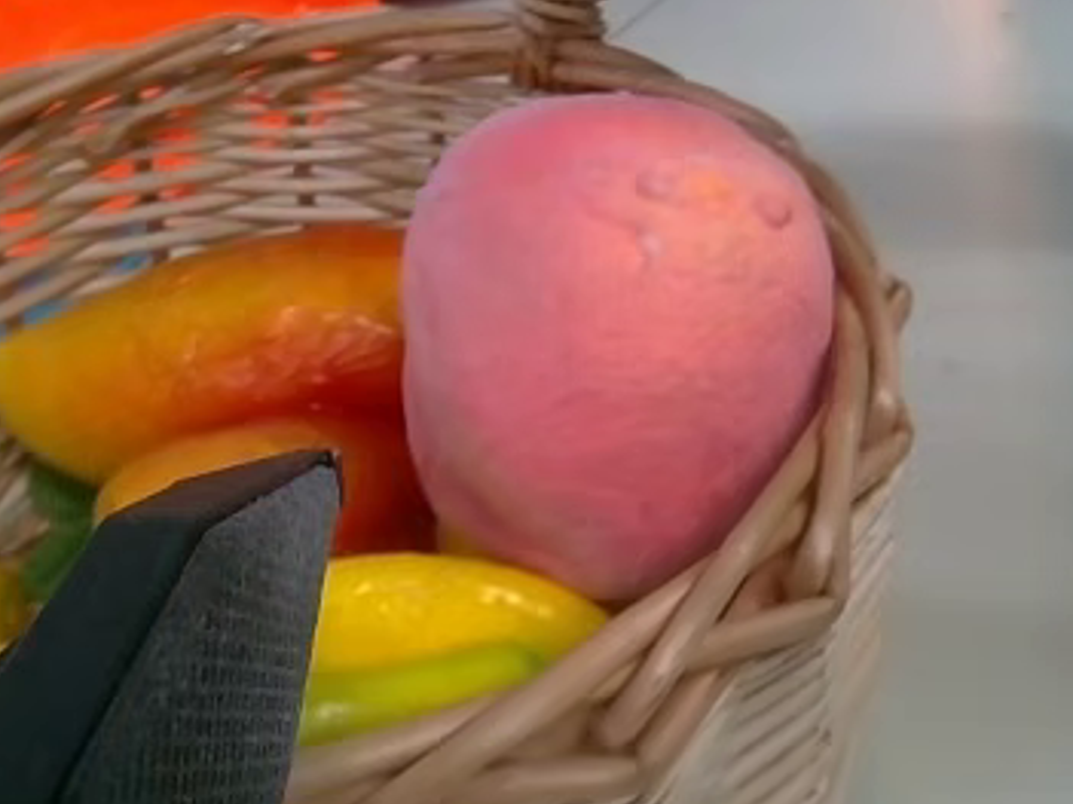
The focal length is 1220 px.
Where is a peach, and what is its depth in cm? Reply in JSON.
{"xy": [619, 264], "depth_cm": 15.9}
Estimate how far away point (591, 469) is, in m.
0.163
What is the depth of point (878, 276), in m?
0.179
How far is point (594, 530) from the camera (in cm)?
16.7
